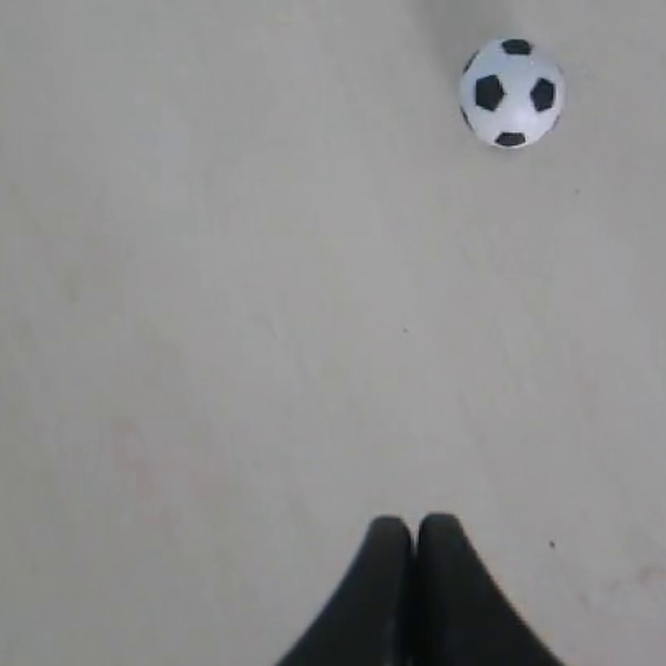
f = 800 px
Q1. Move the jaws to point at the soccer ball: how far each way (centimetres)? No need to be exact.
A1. 3 to the right, 6 up

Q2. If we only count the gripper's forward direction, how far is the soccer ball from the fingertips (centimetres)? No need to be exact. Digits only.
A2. 17

